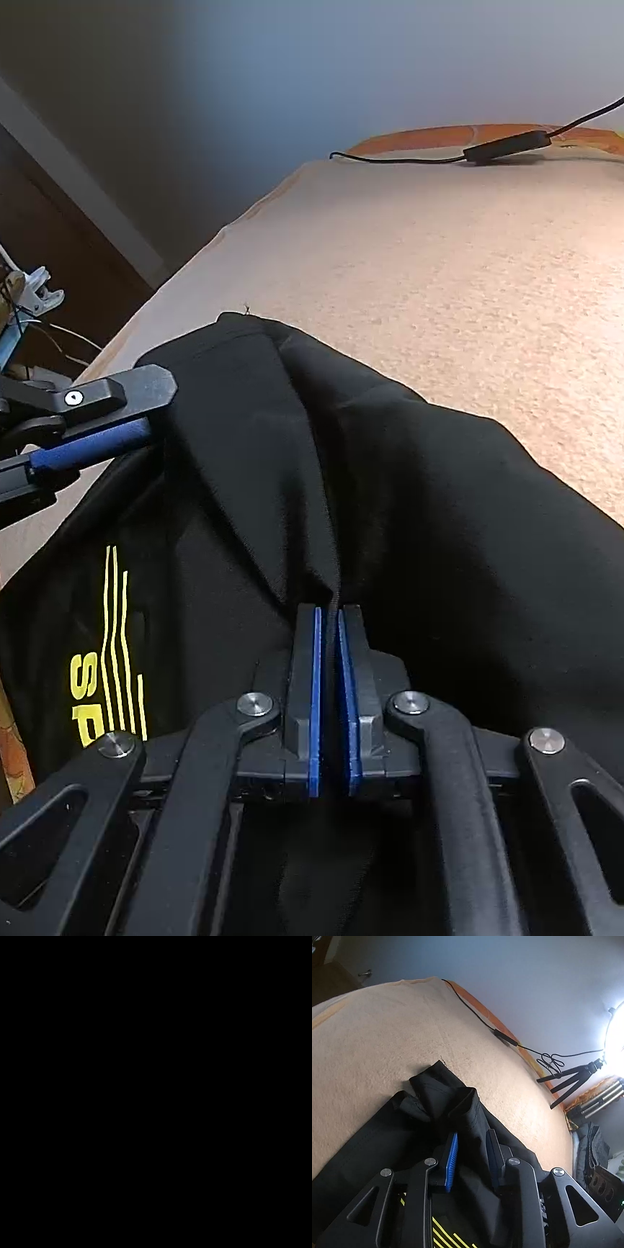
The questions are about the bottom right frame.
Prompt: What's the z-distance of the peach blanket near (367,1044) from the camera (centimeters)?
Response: 13.3 centimeters

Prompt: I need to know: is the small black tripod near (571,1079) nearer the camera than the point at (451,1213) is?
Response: No

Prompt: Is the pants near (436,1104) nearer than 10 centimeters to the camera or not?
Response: No

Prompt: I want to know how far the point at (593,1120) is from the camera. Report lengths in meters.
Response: 0.403 meters

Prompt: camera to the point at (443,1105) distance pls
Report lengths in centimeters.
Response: 14.1 centimeters

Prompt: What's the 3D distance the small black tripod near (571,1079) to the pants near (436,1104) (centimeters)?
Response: 39.4 centimeters

